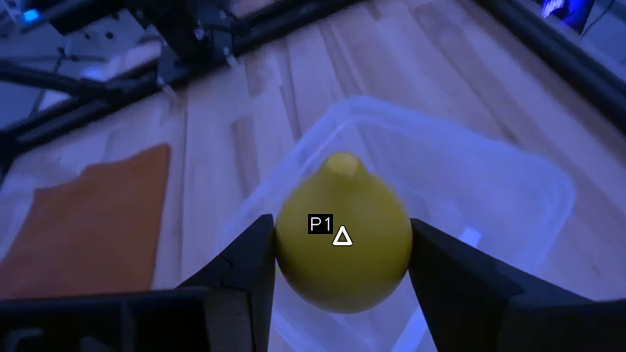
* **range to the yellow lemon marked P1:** 0.082 metres.
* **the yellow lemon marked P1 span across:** 0.042 metres.
